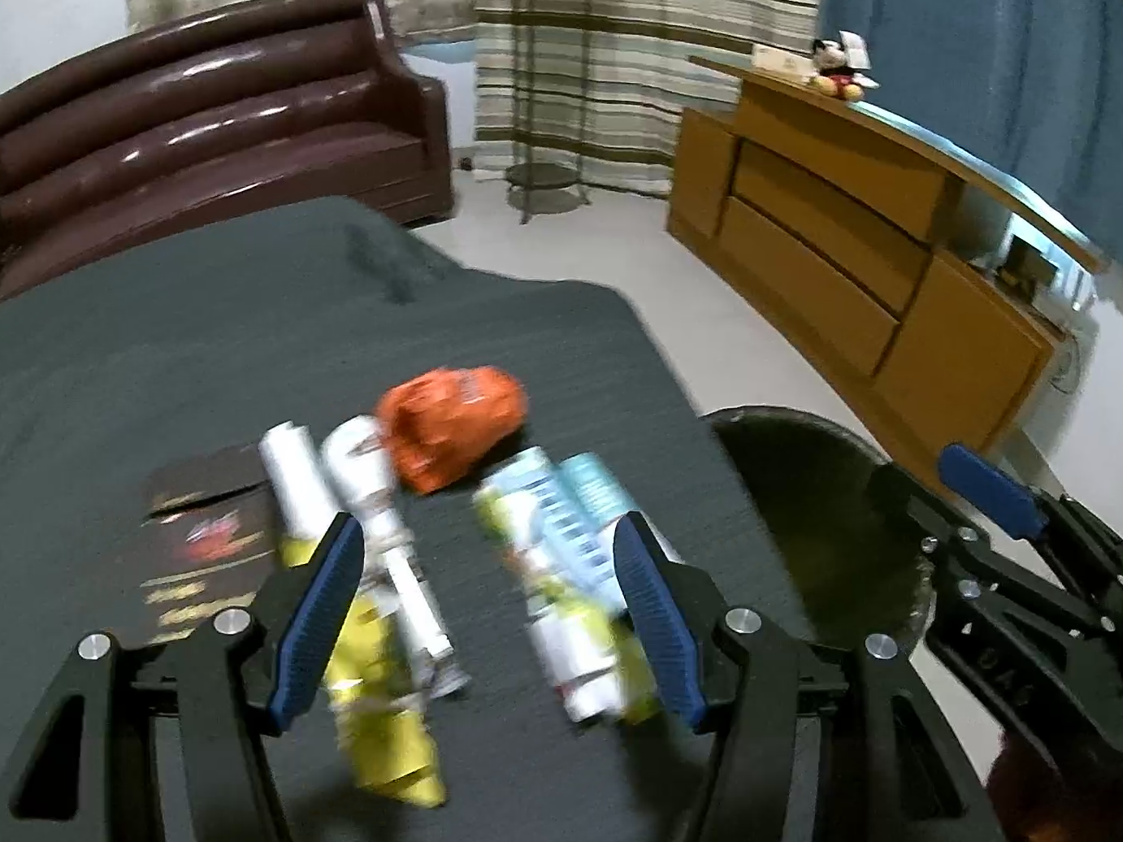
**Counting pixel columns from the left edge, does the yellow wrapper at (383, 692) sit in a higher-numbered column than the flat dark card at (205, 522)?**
Yes

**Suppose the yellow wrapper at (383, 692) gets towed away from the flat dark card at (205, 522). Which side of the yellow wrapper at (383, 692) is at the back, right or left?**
Left

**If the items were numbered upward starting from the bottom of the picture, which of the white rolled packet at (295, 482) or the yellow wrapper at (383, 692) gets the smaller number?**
The yellow wrapper

